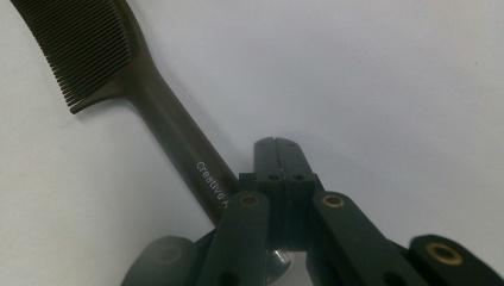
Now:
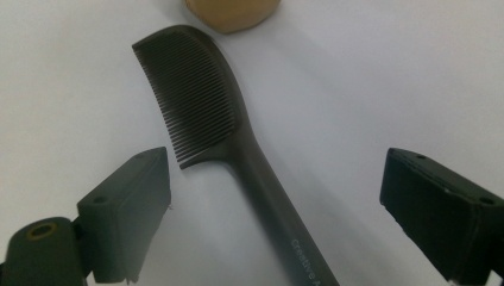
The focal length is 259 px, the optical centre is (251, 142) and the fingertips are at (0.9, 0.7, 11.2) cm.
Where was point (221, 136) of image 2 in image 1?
[116, 71]
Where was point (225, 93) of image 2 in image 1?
[116, 20]
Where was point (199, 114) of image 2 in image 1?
[88, 52]
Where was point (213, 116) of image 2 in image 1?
[105, 50]
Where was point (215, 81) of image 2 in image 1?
[104, 9]
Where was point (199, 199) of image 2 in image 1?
[99, 144]
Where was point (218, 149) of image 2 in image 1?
[112, 85]
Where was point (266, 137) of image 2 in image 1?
[172, 69]
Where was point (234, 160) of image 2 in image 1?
[133, 94]
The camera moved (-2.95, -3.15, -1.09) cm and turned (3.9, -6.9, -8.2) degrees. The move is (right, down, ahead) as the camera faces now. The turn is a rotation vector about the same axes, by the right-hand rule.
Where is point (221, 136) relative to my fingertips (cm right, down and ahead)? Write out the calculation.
Same point in image 1: (116, 71)
Lens distortion: small
With the camera's turn undone = (116, 71) rotated by (-3.9, 6.9, 8.2) degrees = (165, 78)
Shift in y = 78 − 136 = -58 px
Pixels from centre = 78 − 142 = -64 px
Depth = (focal length × move down − pixels from centre × move ahead) ÷ shift = (259 × (-3.15) − (-64) × (-1.09)) ÷ (-58) = (-815.85 − 69.76) ÷ (-58) = -885.61 ÷ (-58) = 15.3 cm
Right of the camera = (x − centre x) × depth ÷ focal length = (221 − 251) × 15.3 ÷ 259 = -1.8 cm
Down from the camera = (y − centre y) × depth ÷ focal length = (136 − 142) × 15.3 ÷ 259 = -0.4 cm
Offset = (right, down, depth) − fingertips = (-1.8, -0.4, 15.3) − (0.9, 0.7, 11.2) = (-2.7, -1.1, 4.1) cm
Is that point where the fingertips would close? no
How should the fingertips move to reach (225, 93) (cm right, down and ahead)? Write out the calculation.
Same point in image 1: (116, 20)
Lens distortion: small
With the camera's turn undone = (116, 20) rotated by (-3.9, 6.9, 8.2) degrees = (172, 32)
Shift in y = 32 − 93 = -61 px
Pixels from centre = 32 − 142 = -110 px
Depth = (focal length × move down − pixels from centre × move ahead) ÷ shift = (259 × (-3.15) − (-110) × (-1.09)) ÷ (-61) = (-815.85 − 119.9) ÷ (-61) = -935.75 ÷ (-61) = 15.3 cm
Right of the camera = (x − centre x) × depth ÷ focal length = (225 − 251) × 15.3 ÷ 259 = -1.5 cm
Down from the camera = (y − centre y) × depth ÷ focal length = (93 − 142) × 15.3 ÷ 259 = -2.9 cm
Offset = (right, down, depth) − fingertips = (-1.5, -2.9, 15.3) − (0.9, 0.7, 11.2) = (-2.4, -3.6, 4.1) cm
Is that point where the fingertips would close? no
